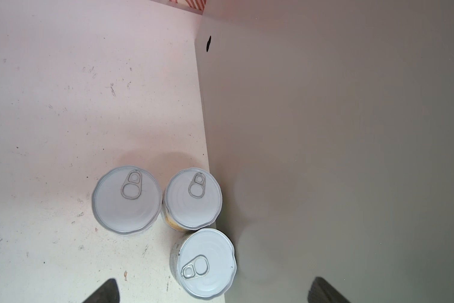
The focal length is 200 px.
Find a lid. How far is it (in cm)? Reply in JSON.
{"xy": [126, 199], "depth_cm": 22.7}
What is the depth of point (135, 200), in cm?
23.0
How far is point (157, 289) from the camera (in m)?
0.267
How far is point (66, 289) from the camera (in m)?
0.236
